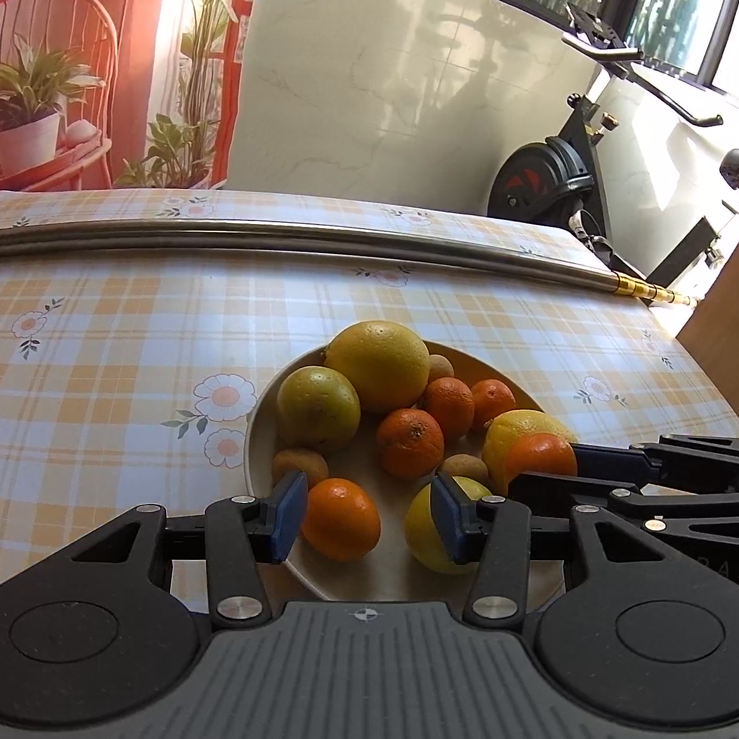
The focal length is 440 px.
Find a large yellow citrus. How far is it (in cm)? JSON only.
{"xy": [378, 366], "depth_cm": 24.1}
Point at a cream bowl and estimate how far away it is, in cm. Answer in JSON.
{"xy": [255, 444], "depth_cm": 21.1}
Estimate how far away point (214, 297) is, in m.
0.32
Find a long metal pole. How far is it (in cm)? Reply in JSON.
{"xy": [317, 236], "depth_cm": 38.3}
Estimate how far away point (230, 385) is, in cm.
26.7
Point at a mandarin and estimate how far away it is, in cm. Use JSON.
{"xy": [341, 519], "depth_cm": 18.1}
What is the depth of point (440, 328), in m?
0.36
